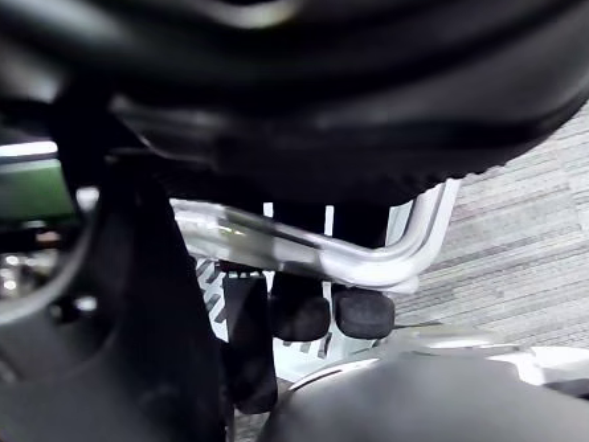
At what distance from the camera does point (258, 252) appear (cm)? Roughly 9.6 centimeters.
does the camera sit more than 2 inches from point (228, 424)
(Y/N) Y.
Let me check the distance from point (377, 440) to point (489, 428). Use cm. ~2.2 centimeters
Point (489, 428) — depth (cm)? Its depth is about 7.5 centimeters.
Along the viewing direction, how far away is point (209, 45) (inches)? That's 1.8 inches.
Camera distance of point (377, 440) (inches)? 3.1 inches.
